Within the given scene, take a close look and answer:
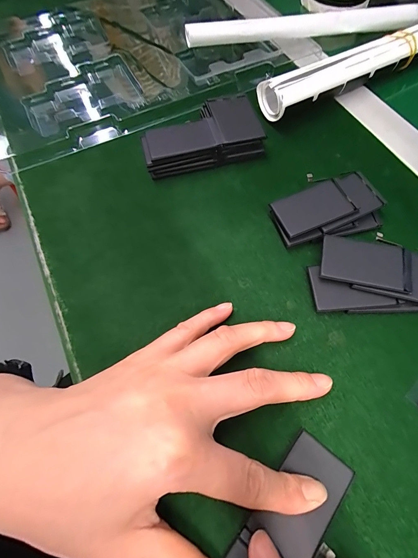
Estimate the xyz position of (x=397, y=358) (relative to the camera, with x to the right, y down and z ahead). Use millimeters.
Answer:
(120, 50, 163)

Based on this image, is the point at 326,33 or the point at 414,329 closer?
the point at 414,329

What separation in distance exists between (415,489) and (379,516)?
0.024 m

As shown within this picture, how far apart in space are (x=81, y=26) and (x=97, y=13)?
0.087 m

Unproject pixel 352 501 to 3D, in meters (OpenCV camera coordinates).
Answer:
(0.076, 0.115, 0.139)

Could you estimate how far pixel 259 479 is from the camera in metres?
0.130

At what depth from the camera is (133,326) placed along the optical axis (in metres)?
0.192

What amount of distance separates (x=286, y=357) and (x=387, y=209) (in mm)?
143

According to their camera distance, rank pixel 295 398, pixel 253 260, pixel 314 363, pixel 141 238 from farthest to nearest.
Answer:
pixel 141 238
pixel 253 260
pixel 314 363
pixel 295 398

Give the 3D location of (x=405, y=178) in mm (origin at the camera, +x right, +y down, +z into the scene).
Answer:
(171, -86, 220)

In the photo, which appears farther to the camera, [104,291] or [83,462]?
[104,291]

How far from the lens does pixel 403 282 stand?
166 millimetres

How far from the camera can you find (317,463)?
0.477 ft

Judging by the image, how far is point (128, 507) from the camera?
11.7 cm

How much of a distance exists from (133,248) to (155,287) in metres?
0.042

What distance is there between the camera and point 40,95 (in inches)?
11.34

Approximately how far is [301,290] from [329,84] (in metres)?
0.195

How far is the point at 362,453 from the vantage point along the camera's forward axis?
0.482ft

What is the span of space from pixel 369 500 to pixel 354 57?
345 mm

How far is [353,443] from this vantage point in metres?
0.149

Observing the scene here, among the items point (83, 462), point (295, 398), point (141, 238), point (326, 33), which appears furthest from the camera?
point (326, 33)

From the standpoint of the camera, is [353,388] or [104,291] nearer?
[353,388]

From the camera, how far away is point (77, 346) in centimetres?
19.0
